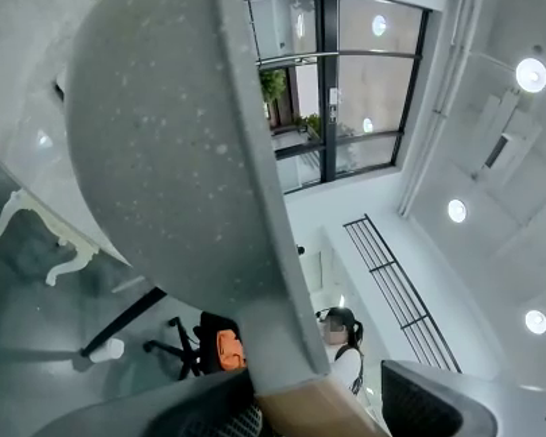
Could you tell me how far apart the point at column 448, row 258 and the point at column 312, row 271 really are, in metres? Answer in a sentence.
The distance is about 4.13 meters.
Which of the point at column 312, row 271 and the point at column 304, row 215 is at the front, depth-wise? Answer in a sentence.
The nearer one is the point at column 304, row 215.
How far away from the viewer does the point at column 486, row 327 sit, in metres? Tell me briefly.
Looks like 2.46 meters.
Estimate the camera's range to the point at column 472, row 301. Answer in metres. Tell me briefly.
About 2.93 meters from the camera.
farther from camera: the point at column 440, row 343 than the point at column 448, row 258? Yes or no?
No
